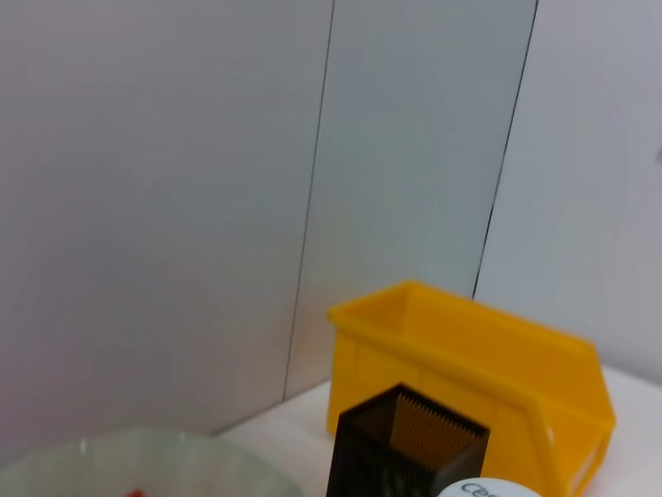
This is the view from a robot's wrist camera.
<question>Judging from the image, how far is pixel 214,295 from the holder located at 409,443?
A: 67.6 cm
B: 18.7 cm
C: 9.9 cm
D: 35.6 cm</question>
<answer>B</answer>
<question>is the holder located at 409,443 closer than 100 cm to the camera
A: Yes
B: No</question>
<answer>A</answer>
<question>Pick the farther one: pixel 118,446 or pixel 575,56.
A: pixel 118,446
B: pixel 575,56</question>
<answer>B</answer>
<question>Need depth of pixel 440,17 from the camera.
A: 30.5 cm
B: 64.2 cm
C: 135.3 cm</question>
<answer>B</answer>
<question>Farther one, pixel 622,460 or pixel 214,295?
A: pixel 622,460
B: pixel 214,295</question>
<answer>A</answer>
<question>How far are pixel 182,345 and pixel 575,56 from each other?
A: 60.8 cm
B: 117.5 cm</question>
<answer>A</answer>
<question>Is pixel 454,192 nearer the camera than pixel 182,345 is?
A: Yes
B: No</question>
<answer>B</answer>
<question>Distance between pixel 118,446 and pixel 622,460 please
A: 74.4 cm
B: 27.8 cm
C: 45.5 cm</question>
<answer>C</answer>
